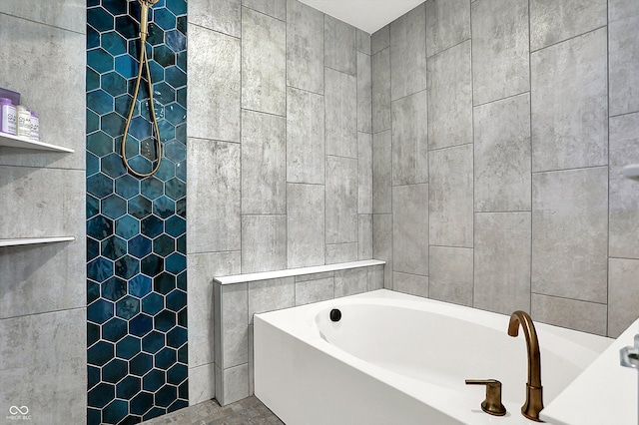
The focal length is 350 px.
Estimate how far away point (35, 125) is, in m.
1.549
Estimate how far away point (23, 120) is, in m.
1.470
